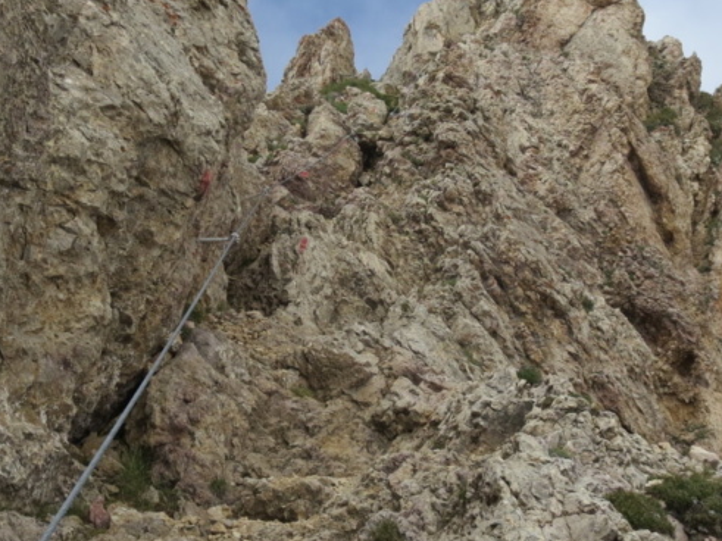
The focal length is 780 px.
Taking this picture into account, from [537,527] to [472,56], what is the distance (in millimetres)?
25082

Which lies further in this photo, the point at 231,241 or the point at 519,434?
the point at 231,241

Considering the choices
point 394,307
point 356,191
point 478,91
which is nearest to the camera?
point 394,307

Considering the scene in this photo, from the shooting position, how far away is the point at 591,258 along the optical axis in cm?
2639

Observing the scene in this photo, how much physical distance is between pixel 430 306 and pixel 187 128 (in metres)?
8.91

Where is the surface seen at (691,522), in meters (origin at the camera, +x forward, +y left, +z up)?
(11.70, -4.86, -3.67)

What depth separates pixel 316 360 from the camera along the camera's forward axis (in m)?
17.0

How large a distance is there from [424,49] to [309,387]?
31.9 meters

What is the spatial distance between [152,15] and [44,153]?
478 cm

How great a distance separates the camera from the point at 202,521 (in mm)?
12453

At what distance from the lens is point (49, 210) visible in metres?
12.1

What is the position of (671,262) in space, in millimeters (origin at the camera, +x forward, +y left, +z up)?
(28075, -11168, 340)

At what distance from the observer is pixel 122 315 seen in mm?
13610

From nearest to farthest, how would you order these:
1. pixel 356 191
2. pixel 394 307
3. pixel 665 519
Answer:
pixel 665 519 < pixel 394 307 < pixel 356 191

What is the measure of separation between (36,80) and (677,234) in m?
24.8

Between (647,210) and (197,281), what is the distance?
64.4 ft

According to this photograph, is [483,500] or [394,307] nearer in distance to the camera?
[483,500]

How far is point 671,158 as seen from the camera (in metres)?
32.6

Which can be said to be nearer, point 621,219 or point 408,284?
point 408,284

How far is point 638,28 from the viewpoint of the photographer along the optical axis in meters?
35.7

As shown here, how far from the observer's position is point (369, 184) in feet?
84.0

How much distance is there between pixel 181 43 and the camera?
15984 mm

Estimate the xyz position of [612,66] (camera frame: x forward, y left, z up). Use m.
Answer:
(33.00, -10.81, 8.79)
